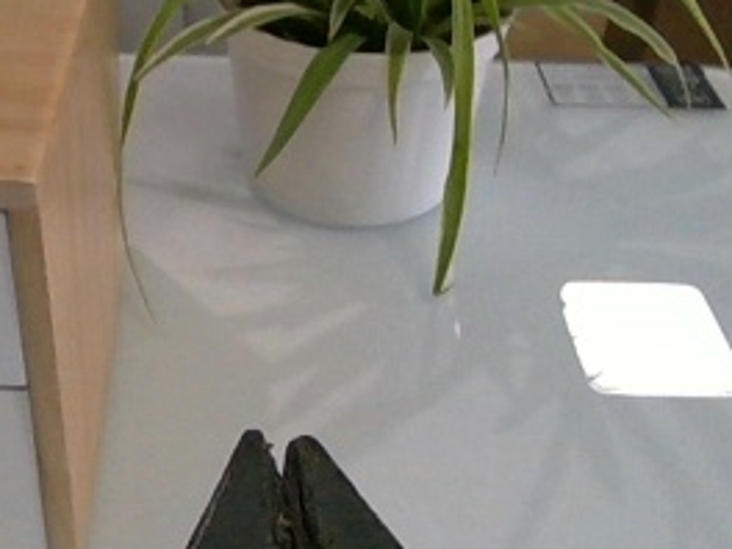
How far away from the viewer does pixel (286, 189) sit in inches? Answer: 27.6 in.
Which is the more distant of pixel (436, 6) and pixel (4, 239)? Answer: Pixel (436, 6).
Tell me how much more distant pixel (286, 281) is than pixel (98, 256). (Unit: inches) Answer: 6.4 in.
Pixel (589, 311) is how far from the camera in inches? Answer: 26.9 in.
Work out how far pixel (436, 259) is from pixel (589, 311). (Unit: inches) Answer: 4.1 in.
